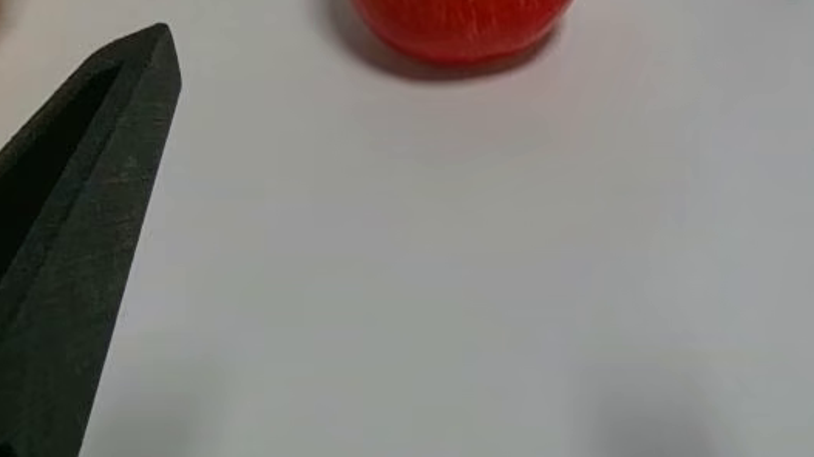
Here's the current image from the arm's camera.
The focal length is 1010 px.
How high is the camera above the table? approx. 0.192 metres
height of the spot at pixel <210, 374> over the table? approx. 0.000 metres
